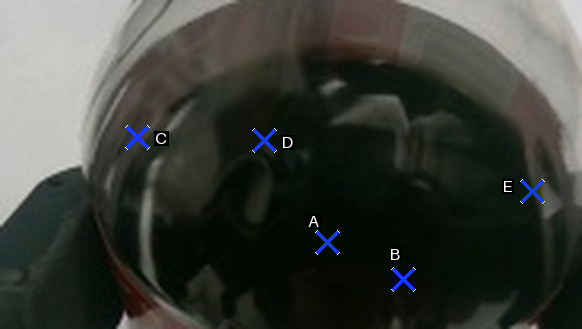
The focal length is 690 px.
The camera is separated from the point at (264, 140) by 3 in.
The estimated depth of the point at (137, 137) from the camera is 3 in.
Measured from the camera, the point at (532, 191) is 3 in away.
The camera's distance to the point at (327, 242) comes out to 3 in.
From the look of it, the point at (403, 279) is 3 in from the camera.
